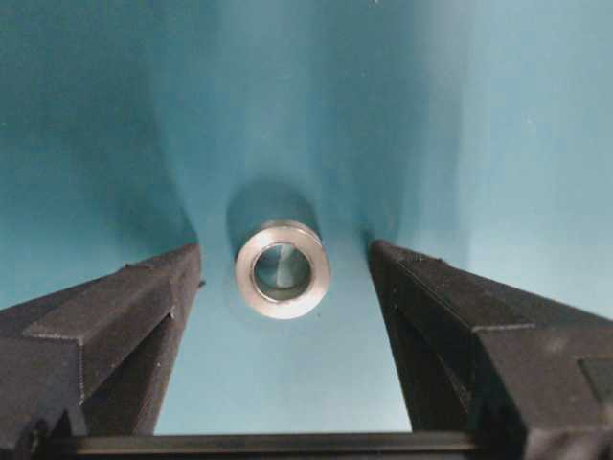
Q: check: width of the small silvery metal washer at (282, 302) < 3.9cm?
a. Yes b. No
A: a.
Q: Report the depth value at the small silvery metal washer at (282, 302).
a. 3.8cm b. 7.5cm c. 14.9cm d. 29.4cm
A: c.
